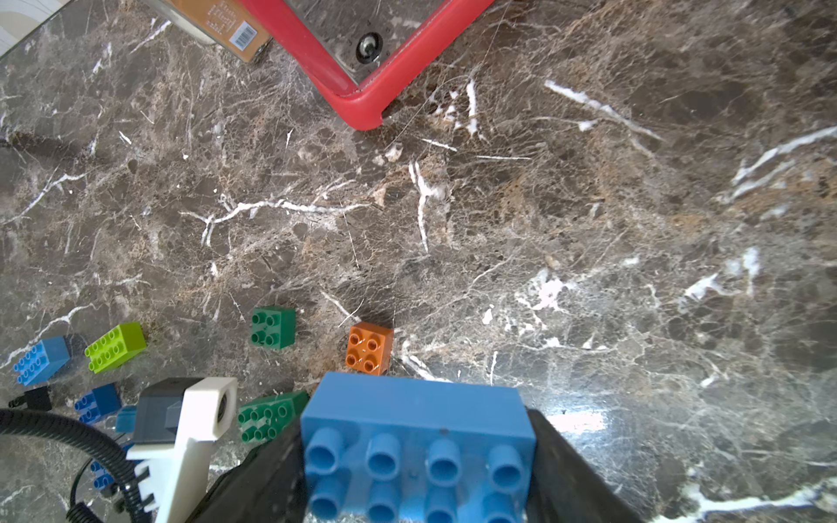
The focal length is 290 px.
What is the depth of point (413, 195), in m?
0.246
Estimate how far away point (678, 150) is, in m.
0.192
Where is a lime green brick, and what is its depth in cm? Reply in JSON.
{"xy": [120, 344], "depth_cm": 32.4}
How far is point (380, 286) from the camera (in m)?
0.256
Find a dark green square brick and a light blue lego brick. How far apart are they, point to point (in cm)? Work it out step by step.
Dark green square brick: at (271, 322), depth ≈ 26.5 cm
Light blue lego brick: at (420, 451), depth ≈ 7.9 cm
Difference across the image ≈ 13.2 cm
Depth difference = 26.5 - 7.9 = 18.6 cm
Straight-line distance = sqrt(difference across the image^2 + depth difference^2) = sqrt(13.2^2 + 18.6^2) = 22.8 cm
